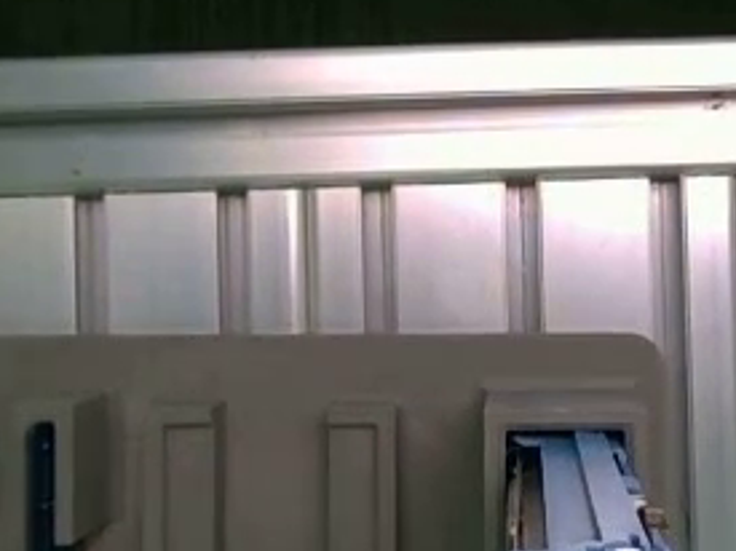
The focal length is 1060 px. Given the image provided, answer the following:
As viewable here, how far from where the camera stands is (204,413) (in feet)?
0.932

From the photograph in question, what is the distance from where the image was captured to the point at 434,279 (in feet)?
0.955

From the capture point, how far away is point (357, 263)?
294 millimetres

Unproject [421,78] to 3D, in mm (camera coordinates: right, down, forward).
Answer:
(15, -54, 290)

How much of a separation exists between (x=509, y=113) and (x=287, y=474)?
11.4 centimetres

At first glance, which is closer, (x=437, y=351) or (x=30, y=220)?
(x=437, y=351)

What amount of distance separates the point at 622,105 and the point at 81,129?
0.149 metres

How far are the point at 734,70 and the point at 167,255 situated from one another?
0.538ft

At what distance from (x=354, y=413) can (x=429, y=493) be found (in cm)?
3.0

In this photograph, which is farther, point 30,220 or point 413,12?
point 413,12

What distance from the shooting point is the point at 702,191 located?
281 mm

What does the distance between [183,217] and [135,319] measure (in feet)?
0.101

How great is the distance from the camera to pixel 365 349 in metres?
0.285

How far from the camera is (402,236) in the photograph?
0.959 ft

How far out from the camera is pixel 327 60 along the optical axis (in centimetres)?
29.4

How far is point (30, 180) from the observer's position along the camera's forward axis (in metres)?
0.306

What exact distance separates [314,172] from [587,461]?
0.120 m

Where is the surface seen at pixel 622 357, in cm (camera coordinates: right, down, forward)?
(6.8, 2.2, 27.7)

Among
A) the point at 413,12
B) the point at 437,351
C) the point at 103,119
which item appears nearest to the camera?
the point at 437,351

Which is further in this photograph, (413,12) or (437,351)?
(413,12)

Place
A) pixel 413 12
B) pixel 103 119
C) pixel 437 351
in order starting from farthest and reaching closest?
pixel 413 12, pixel 103 119, pixel 437 351

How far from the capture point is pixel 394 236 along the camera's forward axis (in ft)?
0.960

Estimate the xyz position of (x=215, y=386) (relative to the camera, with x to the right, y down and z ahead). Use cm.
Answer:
(-3.9, 2.9, 29.1)
